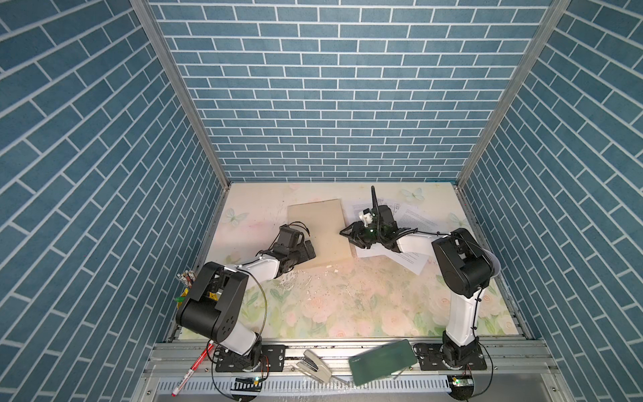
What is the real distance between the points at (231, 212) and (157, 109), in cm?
48.4
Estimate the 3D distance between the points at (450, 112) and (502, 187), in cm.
36.3
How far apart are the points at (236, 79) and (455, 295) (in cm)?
96.8
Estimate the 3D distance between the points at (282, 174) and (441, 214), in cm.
78.7
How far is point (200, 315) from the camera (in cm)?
44.9
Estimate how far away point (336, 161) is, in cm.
118.5
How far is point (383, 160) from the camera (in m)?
1.18
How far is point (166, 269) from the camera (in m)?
0.84
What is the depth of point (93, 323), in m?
0.58
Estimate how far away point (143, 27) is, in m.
0.74
